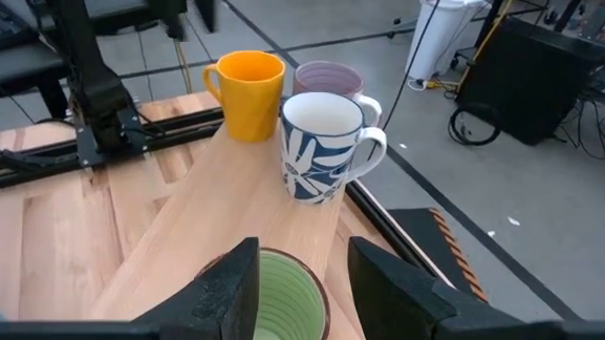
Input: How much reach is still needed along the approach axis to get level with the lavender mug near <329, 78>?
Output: 35.3 centimetres
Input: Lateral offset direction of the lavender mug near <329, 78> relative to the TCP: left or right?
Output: right
